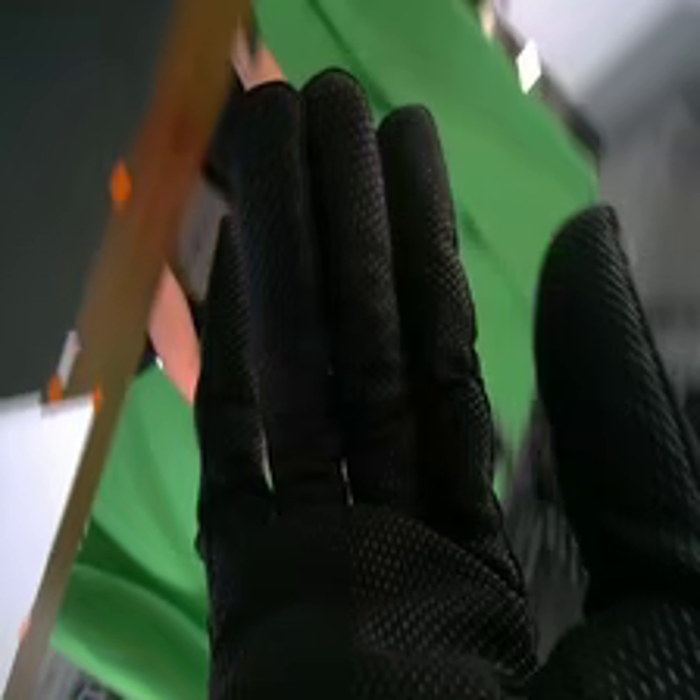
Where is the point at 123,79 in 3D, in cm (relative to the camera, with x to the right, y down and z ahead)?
(-17.3, -11.4, 26.3)

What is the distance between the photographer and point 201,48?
13.60 inches

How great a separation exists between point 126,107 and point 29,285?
100 mm

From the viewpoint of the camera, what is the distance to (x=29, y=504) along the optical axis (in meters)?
0.32

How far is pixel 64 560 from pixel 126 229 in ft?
0.84

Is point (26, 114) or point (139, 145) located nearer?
point (26, 114)

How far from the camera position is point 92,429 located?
0.38m

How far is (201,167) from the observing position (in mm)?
430

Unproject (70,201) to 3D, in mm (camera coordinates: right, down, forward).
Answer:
(-205, -60, 253)

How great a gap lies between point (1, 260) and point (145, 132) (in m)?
0.12

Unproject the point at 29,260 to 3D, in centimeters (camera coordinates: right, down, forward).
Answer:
(-22.0, -3.3, 23.8)

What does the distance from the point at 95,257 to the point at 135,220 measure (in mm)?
47

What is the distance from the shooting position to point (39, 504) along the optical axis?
33.4cm

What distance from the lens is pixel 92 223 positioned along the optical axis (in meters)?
0.28

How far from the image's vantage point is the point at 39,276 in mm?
250

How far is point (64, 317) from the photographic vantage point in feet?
0.94

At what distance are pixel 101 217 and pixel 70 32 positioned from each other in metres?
0.10

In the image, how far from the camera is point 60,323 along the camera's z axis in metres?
0.28

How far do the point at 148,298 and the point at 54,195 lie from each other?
0.18 metres
